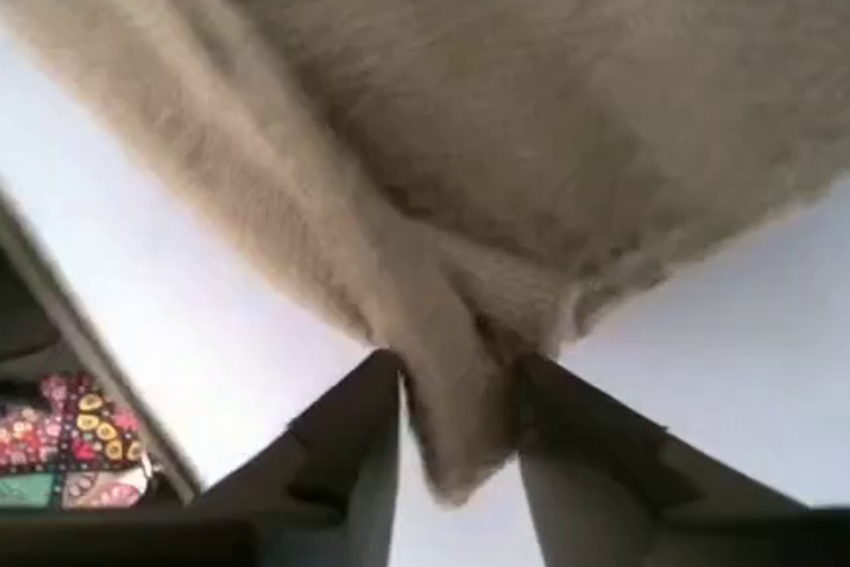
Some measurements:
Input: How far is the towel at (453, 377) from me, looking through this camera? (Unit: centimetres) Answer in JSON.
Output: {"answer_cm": 10.9}
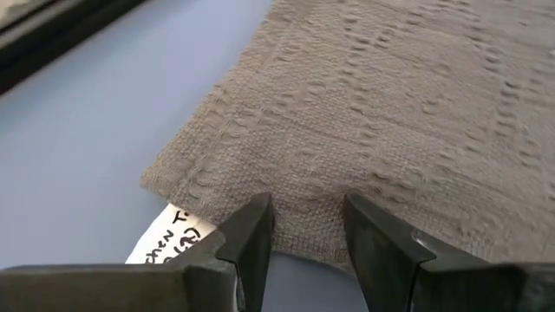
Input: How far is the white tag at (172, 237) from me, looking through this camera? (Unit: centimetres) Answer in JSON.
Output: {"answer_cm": 10.9}
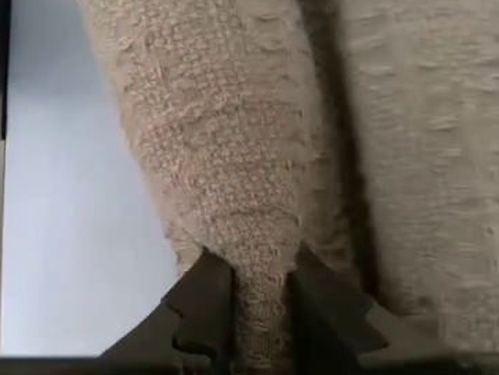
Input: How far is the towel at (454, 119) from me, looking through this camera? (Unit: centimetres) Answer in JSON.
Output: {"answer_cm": 10.7}
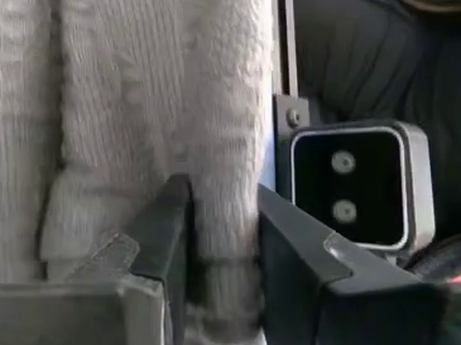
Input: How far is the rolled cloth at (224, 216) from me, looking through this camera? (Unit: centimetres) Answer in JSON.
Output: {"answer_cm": 8.8}
